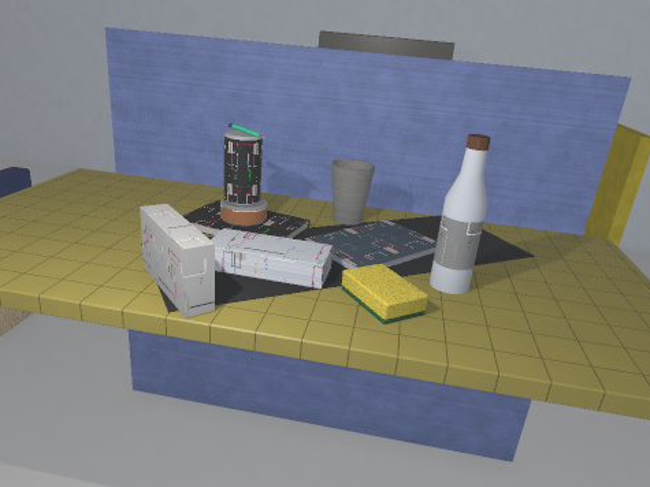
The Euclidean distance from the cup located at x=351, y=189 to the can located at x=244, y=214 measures 8.3 inches.
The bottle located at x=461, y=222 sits 28.3 inches from the camera.
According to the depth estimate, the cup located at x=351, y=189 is 37.9 inches from the camera.
